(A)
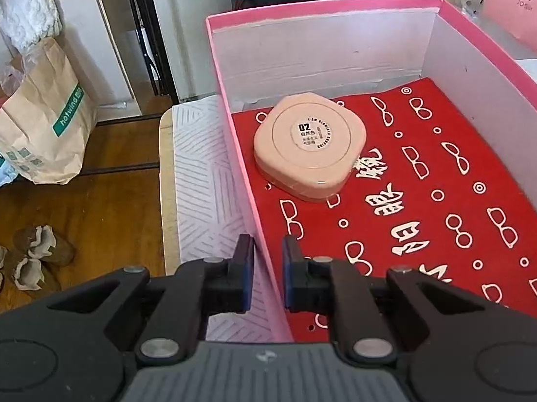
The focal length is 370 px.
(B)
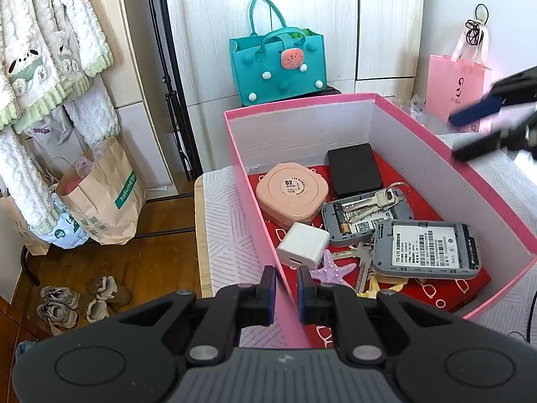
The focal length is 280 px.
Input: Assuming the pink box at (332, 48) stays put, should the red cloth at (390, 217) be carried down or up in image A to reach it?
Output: up
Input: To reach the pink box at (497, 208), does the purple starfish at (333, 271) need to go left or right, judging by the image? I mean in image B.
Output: right
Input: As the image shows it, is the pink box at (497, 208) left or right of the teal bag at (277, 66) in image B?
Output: right
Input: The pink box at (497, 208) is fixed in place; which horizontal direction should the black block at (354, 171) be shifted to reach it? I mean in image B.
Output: right
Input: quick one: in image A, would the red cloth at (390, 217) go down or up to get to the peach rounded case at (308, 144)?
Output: up
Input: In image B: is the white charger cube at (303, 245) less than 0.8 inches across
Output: No
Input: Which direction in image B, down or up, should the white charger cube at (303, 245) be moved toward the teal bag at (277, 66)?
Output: up
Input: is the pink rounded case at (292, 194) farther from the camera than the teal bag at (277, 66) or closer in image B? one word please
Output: closer
